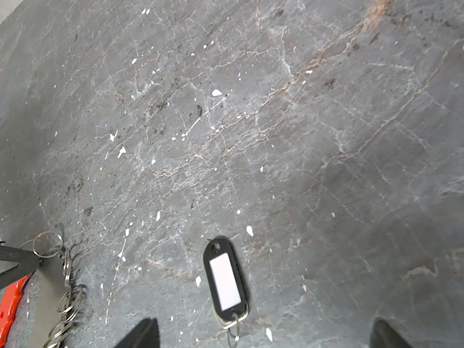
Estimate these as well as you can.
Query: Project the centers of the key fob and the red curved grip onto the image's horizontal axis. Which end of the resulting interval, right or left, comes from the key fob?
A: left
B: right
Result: B
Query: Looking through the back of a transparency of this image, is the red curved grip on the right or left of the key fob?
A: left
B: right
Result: B
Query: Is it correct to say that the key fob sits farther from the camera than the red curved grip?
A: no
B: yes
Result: A
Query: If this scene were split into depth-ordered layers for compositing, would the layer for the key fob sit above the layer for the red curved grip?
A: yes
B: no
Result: A
